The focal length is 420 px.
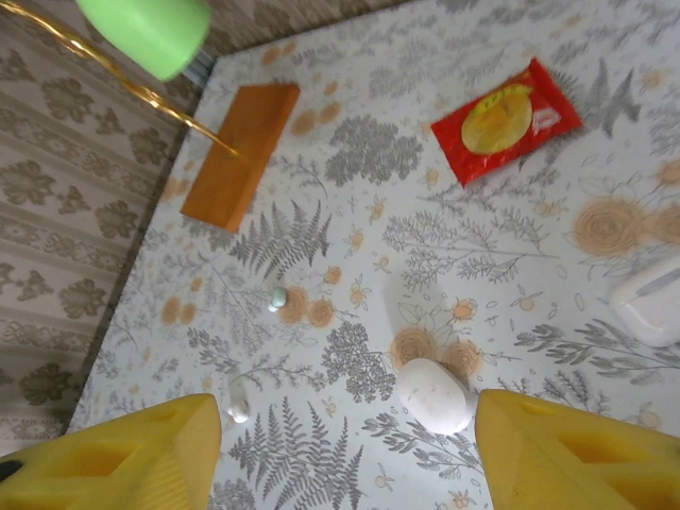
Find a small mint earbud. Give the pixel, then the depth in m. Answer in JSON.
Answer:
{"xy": [277, 299], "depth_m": 0.438}

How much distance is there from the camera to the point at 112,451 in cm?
7.1

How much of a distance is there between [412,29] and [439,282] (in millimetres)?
309

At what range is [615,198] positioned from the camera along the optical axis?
0.976ft

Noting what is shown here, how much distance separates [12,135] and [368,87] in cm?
51.1

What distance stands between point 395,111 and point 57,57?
0.532 metres

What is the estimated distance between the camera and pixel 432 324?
0.344 meters

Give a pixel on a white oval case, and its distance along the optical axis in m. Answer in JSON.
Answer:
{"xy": [436, 394], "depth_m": 0.296}

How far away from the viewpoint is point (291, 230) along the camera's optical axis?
1.566ft

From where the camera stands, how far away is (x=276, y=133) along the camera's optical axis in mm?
546

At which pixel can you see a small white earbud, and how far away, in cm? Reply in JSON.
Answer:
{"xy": [237, 410], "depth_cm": 41.8}

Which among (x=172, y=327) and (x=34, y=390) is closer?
(x=172, y=327)

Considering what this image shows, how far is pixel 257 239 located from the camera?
50.6 centimetres

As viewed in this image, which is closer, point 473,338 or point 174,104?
point 473,338

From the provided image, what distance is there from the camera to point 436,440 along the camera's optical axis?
0.312m

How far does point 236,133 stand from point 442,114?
30.6 cm

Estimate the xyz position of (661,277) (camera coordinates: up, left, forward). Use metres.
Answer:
(-0.014, -0.194, 0.249)

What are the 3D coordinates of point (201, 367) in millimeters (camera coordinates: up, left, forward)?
(-132, 167, 486)

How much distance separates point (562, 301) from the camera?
0.968 feet

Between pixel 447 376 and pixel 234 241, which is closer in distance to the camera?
pixel 447 376
